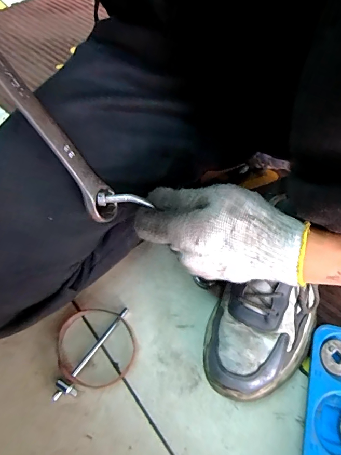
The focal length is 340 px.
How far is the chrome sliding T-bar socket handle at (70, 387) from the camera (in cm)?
36.7
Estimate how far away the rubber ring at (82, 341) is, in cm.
37.4
